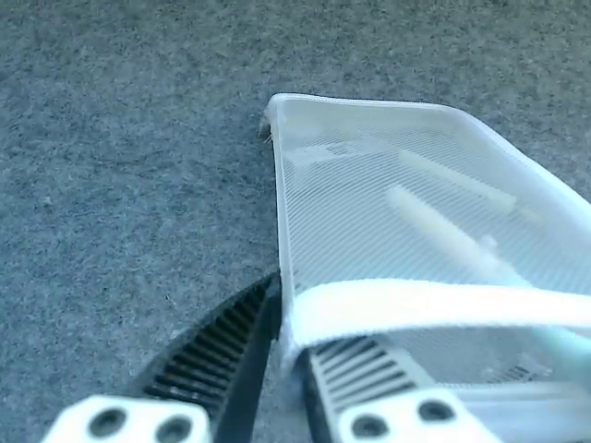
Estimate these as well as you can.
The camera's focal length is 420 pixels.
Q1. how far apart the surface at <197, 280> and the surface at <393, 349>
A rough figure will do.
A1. 18 centimetres.

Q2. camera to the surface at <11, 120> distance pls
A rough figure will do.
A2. 29 centimetres.

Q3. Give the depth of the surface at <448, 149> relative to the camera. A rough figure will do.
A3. 27 centimetres.

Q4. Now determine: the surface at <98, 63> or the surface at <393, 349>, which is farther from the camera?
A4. The surface at <98, 63>.

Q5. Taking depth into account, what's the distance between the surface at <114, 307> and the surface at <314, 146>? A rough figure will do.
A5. 16 centimetres.

